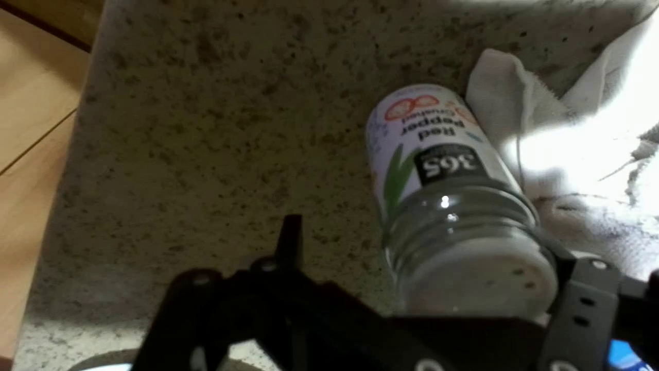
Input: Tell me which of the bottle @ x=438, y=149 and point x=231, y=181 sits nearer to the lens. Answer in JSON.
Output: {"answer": "bottle @ x=438, y=149"}
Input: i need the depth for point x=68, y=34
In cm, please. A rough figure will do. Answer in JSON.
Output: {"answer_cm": 89}
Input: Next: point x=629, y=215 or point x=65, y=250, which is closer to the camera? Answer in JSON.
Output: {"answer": "point x=629, y=215"}
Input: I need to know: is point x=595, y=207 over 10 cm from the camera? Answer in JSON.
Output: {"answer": true}
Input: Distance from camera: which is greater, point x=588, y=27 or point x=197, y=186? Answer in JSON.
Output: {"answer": "point x=197, y=186"}
